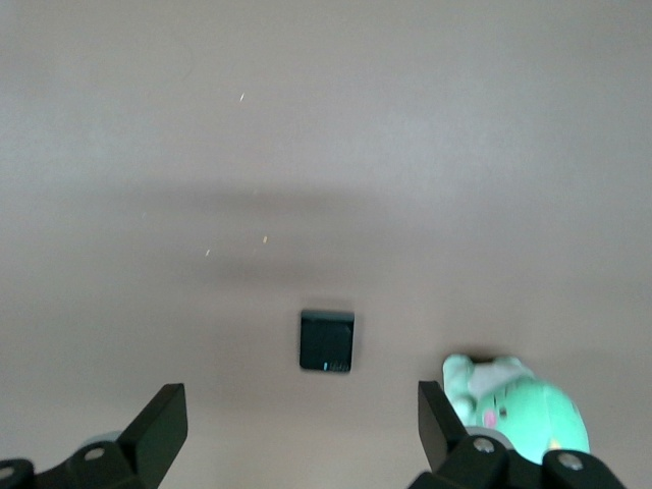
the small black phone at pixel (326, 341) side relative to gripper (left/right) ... right
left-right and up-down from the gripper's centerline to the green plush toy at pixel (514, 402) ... right 19.2cm; down 11.5cm
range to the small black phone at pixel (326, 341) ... 52.8cm
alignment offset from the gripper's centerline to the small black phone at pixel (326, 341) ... right 1.1cm; down 11.0cm
